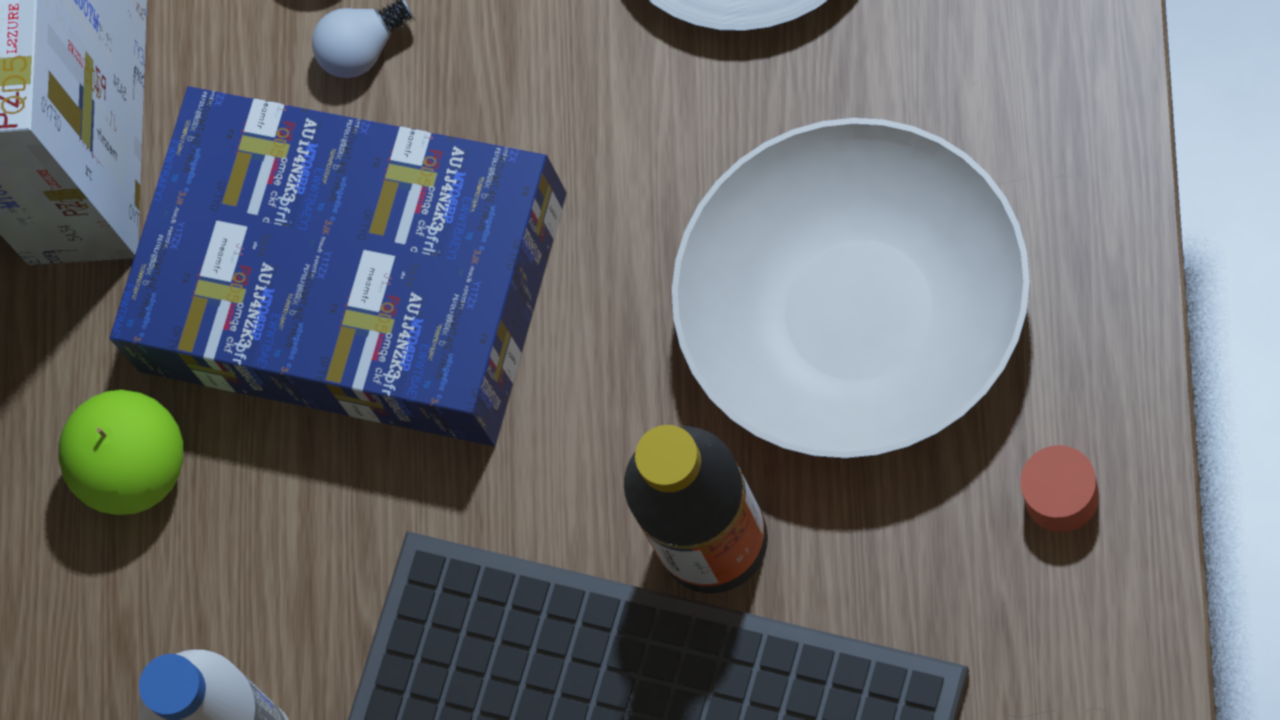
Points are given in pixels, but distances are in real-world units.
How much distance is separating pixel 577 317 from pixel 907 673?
0.27 meters

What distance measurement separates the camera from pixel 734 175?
7.061 feet

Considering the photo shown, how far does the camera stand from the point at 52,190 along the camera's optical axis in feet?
7.02

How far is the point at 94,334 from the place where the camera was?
2229mm

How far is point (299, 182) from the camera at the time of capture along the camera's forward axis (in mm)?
2173

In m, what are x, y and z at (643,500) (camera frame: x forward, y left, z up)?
(2.022, -0.002, -0.068)

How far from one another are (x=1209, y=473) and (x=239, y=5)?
79.0 cm

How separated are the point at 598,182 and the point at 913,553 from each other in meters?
0.27

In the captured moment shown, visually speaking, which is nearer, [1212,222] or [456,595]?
[456,595]

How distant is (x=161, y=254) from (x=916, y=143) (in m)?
0.40

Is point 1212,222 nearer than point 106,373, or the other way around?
point 106,373

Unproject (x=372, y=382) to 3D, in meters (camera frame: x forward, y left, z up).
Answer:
(2.131, 0.137, -0.012)

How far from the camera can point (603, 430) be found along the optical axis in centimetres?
216.3

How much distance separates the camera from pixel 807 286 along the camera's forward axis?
7.104ft

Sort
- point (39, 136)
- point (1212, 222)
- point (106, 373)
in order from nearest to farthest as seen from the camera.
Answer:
point (39, 136) < point (106, 373) < point (1212, 222)

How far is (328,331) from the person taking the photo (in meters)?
2.14

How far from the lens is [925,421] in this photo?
210.9 centimetres
